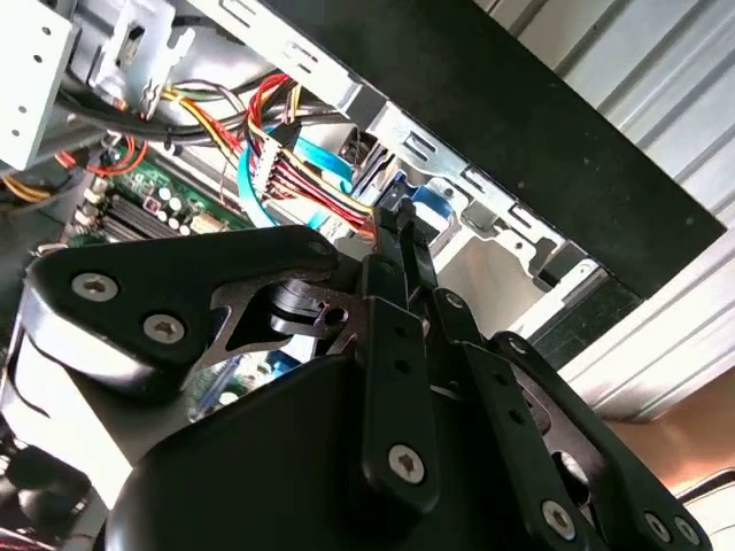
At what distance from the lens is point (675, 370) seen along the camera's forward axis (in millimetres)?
394

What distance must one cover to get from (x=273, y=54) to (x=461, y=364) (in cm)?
11.0

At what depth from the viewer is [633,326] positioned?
0.379 m

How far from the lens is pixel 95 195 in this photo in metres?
0.311

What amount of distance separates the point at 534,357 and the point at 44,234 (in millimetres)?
362

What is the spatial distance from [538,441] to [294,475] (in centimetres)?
4.5

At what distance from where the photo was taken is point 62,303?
65 mm

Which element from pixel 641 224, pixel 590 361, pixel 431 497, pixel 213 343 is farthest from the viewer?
pixel 590 361

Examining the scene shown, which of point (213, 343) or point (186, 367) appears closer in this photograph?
point (186, 367)

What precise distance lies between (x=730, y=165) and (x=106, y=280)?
1.269 ft

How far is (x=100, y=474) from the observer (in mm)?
67

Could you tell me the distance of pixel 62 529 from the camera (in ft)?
1.060

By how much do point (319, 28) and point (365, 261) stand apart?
7.1cm

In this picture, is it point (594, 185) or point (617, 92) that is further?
point (617, 92)

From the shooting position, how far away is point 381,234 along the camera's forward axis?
143 millimetres

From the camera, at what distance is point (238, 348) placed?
0.102 meters

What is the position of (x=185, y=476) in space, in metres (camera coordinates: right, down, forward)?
(-0.022, 0.025, 0.056)

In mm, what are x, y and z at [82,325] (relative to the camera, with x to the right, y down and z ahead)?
(-40, 7, 64)

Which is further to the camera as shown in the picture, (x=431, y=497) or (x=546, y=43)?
(x=546, y=43)

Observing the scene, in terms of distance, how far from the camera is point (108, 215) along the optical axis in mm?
331

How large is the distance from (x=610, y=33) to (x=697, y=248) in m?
0.188

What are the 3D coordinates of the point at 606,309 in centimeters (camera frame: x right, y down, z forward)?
(9.1, 1.4, 17.1)

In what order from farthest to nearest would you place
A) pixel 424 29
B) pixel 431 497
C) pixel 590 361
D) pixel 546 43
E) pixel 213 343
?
pixel 590 361 → pixel 546 43 → pixel 424 29 → pixel 213 343 → pixel 431 497
